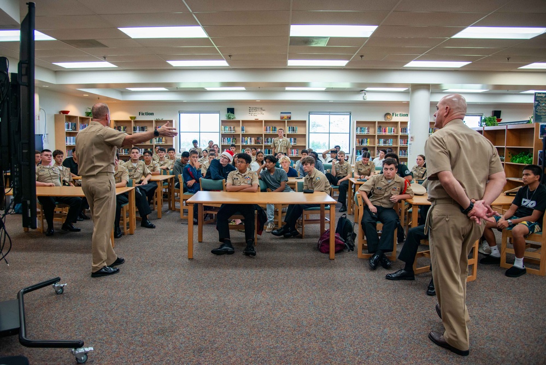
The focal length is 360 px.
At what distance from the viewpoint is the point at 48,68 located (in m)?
8.59

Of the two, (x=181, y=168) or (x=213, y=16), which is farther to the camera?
(x=181, y=168)

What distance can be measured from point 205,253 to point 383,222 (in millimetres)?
2043

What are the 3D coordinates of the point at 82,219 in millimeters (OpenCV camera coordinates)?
(-3218, 627, 6055)

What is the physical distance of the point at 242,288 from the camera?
315 centimetres

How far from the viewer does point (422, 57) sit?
716 centimetres

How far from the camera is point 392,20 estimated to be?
5.11 metres

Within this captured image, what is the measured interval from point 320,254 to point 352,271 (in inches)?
24.5

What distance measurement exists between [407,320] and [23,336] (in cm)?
242

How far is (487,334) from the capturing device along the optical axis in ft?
7.82

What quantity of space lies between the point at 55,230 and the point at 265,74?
217 inches

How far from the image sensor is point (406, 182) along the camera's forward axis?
3973mm

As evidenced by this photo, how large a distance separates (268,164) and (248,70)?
392 centimetres

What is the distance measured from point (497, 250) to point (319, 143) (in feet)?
32.0

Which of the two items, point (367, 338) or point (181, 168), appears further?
point (181, 168)

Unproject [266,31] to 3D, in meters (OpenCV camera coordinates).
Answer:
(-0.10, -2.37, 5.63)

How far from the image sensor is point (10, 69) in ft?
24.8

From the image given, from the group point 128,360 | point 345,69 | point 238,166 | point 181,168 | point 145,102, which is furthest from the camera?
point 145,102

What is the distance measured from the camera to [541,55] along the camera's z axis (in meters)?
6.84

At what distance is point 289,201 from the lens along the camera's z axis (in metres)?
3.82

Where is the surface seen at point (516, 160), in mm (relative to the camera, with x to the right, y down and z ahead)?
(4228, -390, 6238)

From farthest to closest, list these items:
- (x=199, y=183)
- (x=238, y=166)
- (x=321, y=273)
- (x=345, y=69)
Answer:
(x=345, y=69), (x=199, y=183), (x=238, y=166), (x=321, y=273)

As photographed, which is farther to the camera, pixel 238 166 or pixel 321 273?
pixel 238 166
